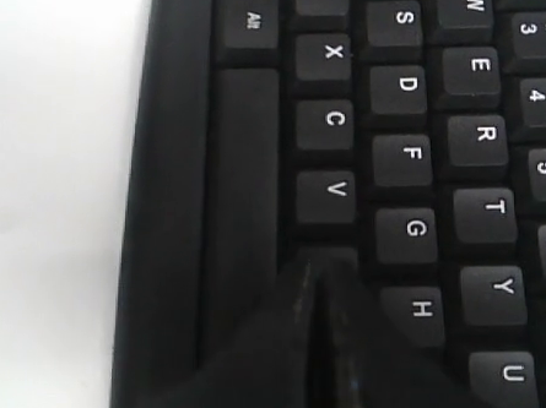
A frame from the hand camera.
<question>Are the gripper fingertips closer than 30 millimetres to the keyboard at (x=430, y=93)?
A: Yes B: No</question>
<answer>B</answer>
